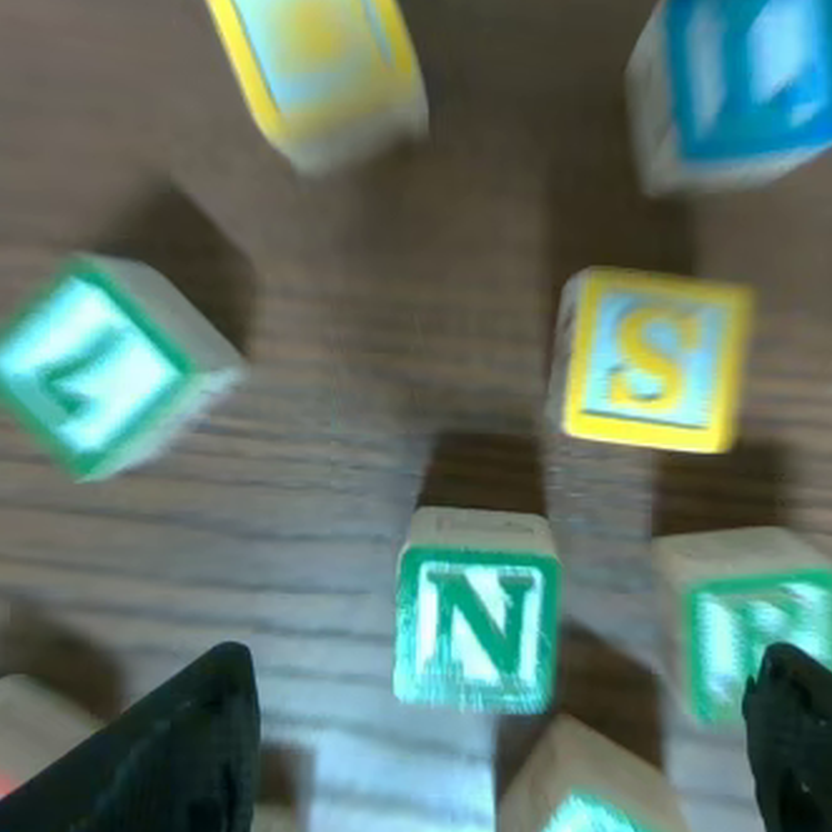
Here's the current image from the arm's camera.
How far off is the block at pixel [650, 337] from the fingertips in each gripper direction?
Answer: Right 2.8 centimeters / up 1.9 centimeters / forward 6.6 centimeters
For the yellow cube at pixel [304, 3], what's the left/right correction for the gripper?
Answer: Left 3.2 centimeters
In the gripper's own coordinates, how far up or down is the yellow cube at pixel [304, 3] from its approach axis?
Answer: Up 7.3 centimeters
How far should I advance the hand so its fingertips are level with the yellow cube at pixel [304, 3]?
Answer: 8.4 centimeters
